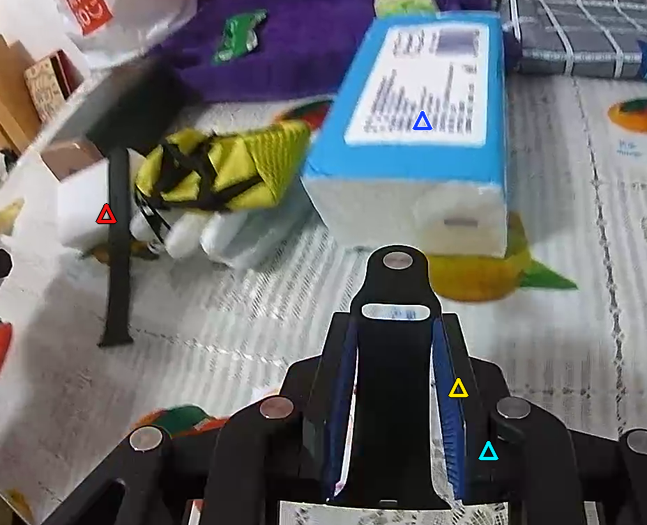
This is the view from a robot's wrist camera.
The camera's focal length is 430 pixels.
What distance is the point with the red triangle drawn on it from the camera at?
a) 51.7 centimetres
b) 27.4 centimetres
b

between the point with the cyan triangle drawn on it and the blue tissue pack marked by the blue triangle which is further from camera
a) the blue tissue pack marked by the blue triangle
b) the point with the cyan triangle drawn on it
a

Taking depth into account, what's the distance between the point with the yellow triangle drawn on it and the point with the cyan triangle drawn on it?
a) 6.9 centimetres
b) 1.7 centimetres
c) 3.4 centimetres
b

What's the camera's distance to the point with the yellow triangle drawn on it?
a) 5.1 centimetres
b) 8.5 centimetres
b

